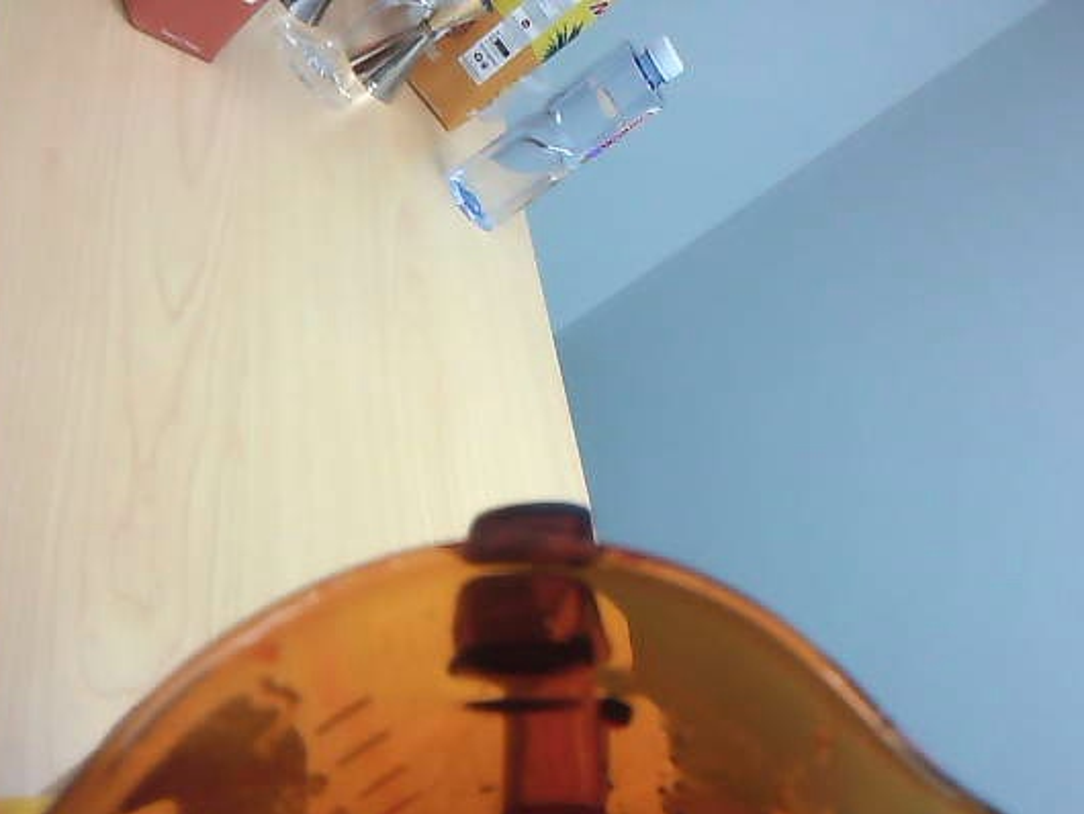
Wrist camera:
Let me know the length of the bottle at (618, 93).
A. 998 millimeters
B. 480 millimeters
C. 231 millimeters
C
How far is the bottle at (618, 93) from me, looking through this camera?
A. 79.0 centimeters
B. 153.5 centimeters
A
